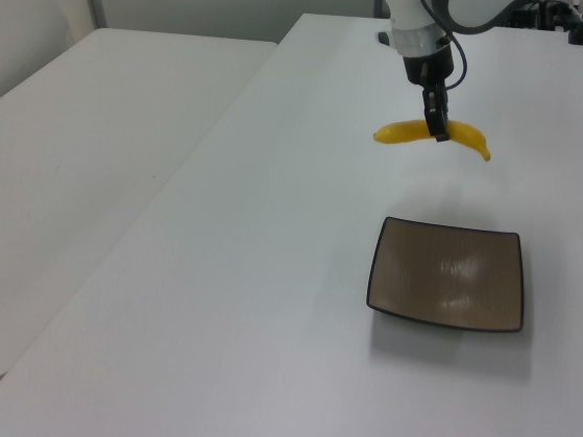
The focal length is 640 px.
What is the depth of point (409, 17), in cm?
94.9
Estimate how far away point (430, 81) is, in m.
1.01
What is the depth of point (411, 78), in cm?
102.8
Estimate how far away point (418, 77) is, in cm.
101.3
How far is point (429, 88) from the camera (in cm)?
101.7
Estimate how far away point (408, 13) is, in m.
0.94
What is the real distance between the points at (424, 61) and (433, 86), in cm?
4.2
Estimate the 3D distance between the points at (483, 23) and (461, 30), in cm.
3.3
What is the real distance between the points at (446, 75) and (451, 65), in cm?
1.8
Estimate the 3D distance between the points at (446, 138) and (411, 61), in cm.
16.3
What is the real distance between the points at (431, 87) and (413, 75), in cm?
3.4
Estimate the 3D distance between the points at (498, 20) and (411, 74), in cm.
19.5
